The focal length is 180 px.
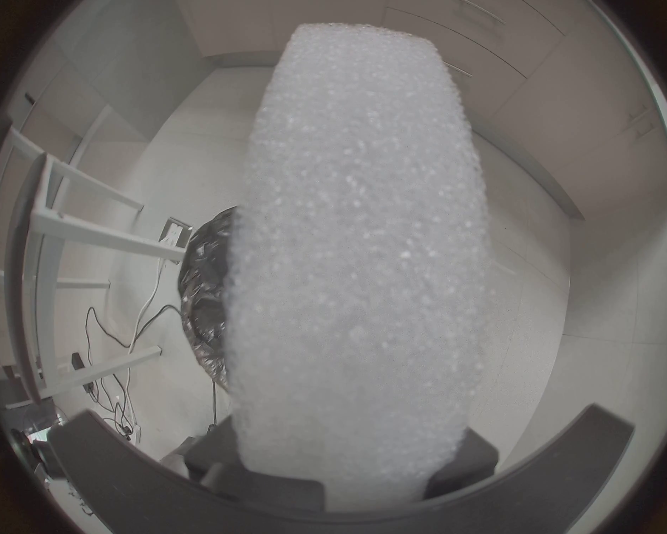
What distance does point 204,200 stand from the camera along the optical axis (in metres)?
0.46

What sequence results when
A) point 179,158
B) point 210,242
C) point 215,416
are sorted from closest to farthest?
point 210,242, point 215,416, point 179,158

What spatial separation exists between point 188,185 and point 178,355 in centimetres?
52.1

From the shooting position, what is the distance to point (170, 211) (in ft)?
1.48

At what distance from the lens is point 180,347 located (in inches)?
16.25

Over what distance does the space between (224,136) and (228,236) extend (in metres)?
0.55

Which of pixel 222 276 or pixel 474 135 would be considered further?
pixel 474 135

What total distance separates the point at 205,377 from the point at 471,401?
2.702ft

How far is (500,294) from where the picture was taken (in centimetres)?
46.6

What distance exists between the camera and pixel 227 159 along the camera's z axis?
0.47 m

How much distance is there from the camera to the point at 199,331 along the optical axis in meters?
0.19

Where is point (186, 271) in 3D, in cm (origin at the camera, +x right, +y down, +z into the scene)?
(-18.2, 0.6, 19.0)

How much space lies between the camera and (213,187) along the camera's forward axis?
464 mm

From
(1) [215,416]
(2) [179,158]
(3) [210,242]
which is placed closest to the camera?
(3) [210,242]

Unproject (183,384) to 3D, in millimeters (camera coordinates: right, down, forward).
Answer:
(-457, 359, 402)

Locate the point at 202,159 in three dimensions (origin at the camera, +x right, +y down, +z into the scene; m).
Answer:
(-0.434, -0.351, 0.472)

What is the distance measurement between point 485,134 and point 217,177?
1.01 m

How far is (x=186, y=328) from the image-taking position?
0.610ft

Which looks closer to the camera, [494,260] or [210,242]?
[210,242]

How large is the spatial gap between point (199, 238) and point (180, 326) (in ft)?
1.35

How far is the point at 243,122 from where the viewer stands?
490 millimetres

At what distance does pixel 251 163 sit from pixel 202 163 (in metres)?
0.19
